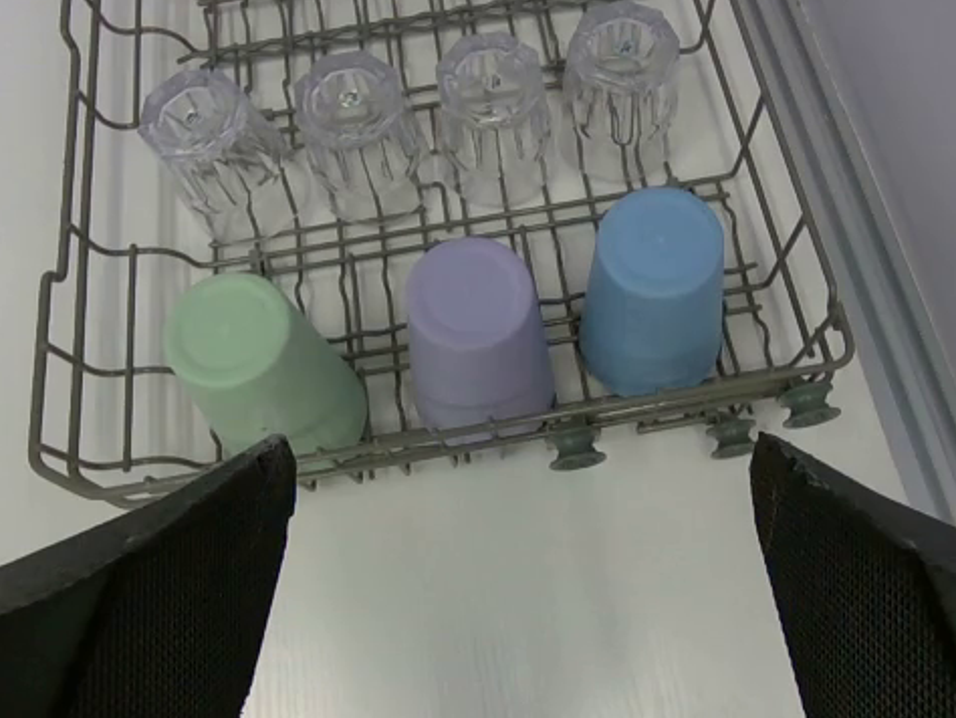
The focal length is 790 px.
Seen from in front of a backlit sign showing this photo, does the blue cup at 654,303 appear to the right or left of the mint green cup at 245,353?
right
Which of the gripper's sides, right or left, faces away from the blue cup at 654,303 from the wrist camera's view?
left
